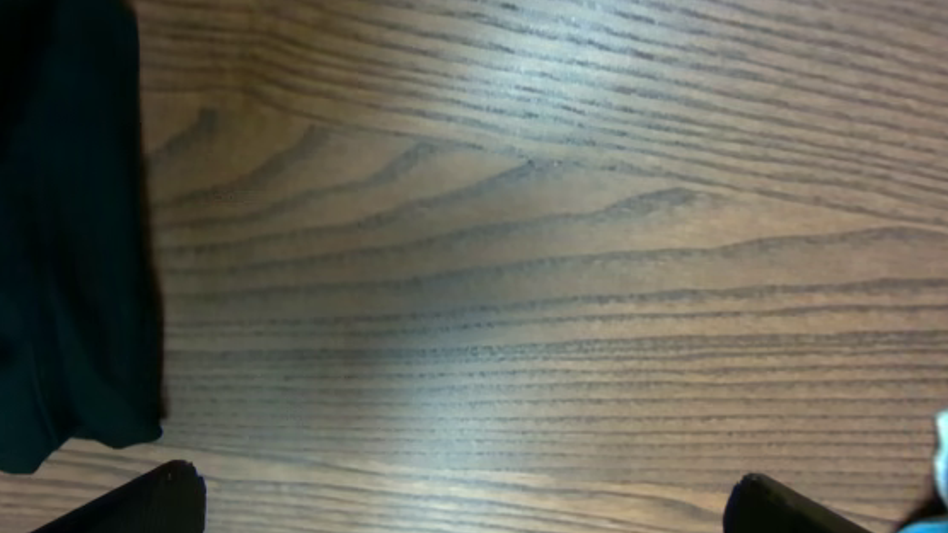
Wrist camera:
What is the distance that the fingertips are from the black garment @ (41, 320)? Answer: About 13.2 cm
